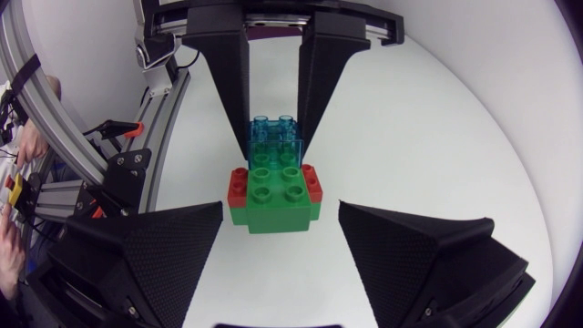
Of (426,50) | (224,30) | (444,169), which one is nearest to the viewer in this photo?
(224,30)

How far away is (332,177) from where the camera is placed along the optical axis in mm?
289

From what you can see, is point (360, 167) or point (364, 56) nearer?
point (360, 167)

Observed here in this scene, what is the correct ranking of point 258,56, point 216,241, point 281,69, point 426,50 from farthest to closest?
point 426,50
point 258,56
point 281,69
point 216,241

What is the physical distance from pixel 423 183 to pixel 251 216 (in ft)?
0.96

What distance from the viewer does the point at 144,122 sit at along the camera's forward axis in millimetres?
314

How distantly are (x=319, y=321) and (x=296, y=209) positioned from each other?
0.574 ft

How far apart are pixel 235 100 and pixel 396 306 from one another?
0.390ft

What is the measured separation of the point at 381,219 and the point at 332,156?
246 millimetres

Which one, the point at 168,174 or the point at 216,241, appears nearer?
the point at 216,241

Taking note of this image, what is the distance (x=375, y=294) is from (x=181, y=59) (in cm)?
71.0

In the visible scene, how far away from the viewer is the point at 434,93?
433 mm

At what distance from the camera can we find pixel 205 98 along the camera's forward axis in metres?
0.41

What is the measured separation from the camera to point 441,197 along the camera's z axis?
0.26 metres

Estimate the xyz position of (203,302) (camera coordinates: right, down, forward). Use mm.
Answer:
(-94, 175, 183)

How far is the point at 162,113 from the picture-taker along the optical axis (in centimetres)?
33.1

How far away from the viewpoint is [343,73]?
468 mm

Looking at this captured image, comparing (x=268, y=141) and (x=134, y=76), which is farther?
(x=134, y=76)

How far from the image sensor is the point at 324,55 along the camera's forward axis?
0.312 feet

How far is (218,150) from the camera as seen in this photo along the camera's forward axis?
0.32m

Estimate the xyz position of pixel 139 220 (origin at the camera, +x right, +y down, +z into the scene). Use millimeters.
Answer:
(-48, 22, 54)

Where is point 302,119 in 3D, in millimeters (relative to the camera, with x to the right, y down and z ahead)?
(11, -20, 121)

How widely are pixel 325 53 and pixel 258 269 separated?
0.739 feet
